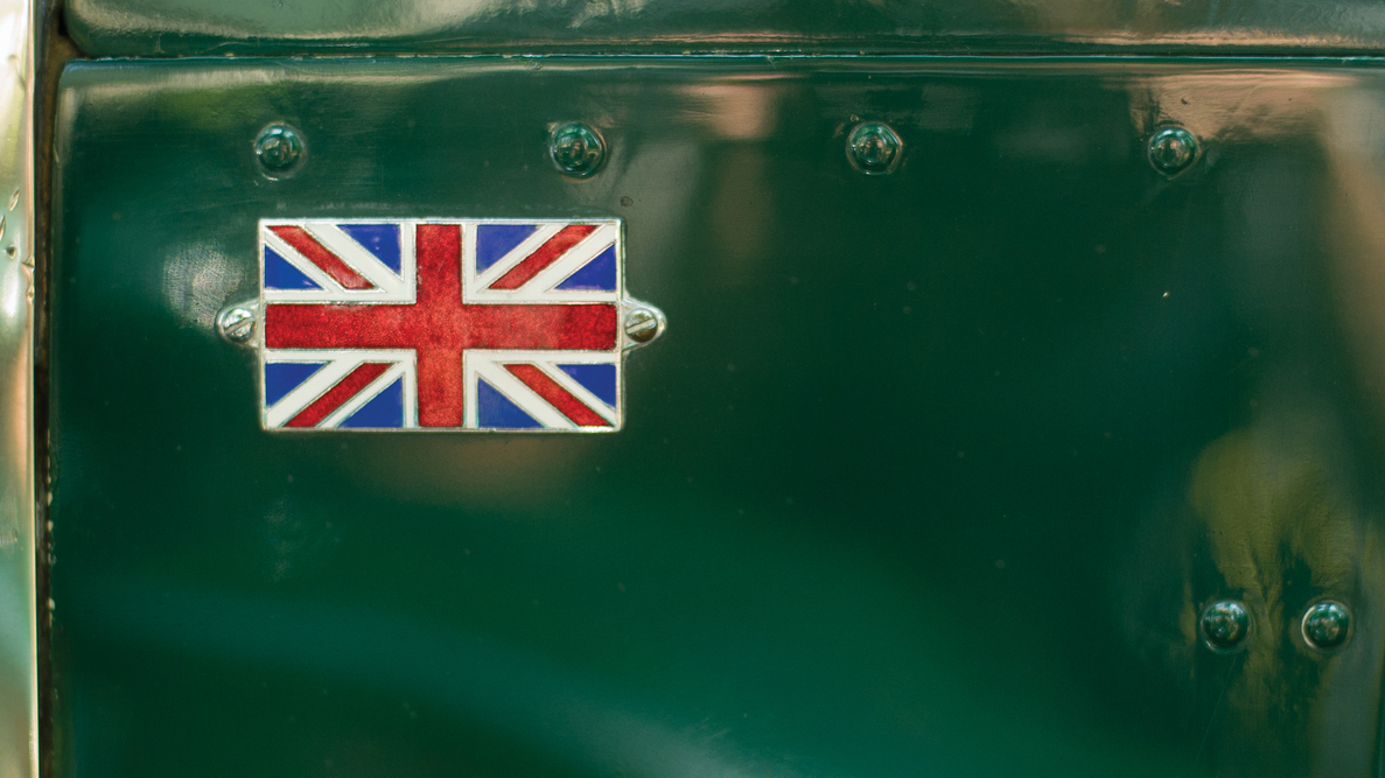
Tell me how far into the scene the union jack badge sits, measured from the camera. Measure in millimetres. 291mm
What distance is the spot at column 797, row 145 from the camera at, in millimetres? 291mm
Estimate the distance from the camera to the spot at column 530, row 184. Measure in millimetres. 291mm
